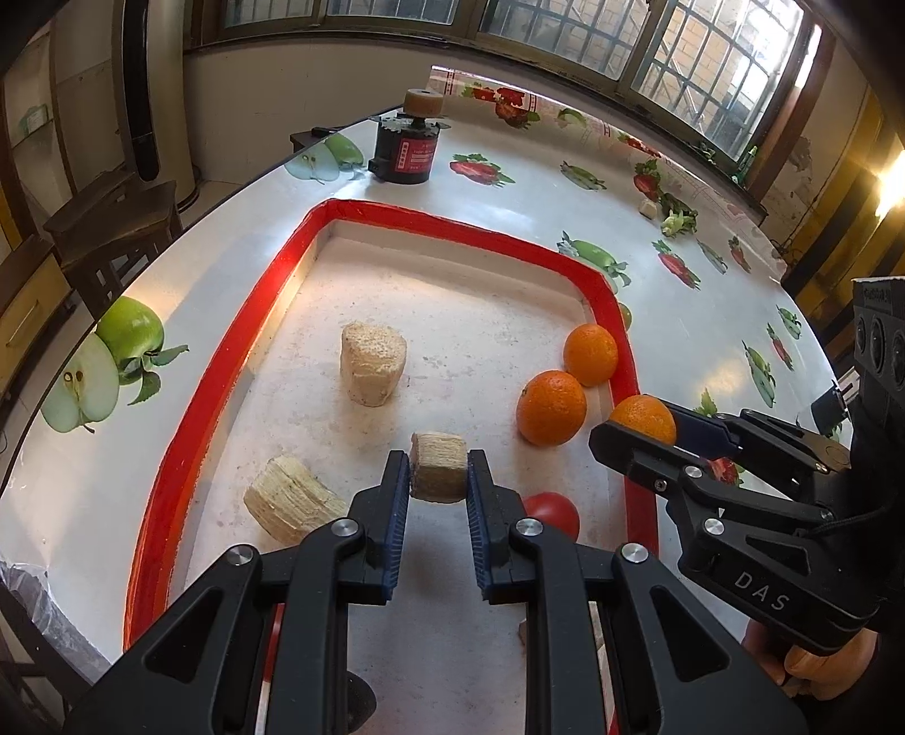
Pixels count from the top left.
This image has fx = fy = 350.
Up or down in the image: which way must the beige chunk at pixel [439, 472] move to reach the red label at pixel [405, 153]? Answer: Up
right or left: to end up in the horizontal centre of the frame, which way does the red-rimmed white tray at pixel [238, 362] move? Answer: Right
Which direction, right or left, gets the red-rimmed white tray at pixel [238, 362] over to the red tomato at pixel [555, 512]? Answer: Right
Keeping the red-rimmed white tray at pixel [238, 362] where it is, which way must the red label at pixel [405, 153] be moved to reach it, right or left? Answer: Left
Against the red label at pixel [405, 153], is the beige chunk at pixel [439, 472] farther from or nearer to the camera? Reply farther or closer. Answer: Closer
